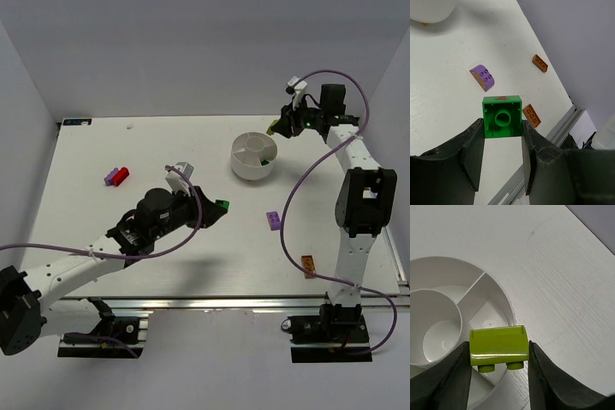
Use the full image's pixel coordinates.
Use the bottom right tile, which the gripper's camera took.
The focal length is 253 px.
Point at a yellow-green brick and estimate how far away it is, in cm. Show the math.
Location: (497, 344)
Edge pixels: (497, 327), (500, 363)
Size in the image = sqrt((500 - 497)^2 + (363 - 327)^2) = 36 px
True size ≈ 2.1 cm
Depth = focal length * true size / size in the image = 253 * 2.1 / 36 = 14.8 cm
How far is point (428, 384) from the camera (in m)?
0.085
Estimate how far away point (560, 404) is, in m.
0.064
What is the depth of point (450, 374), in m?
0.096
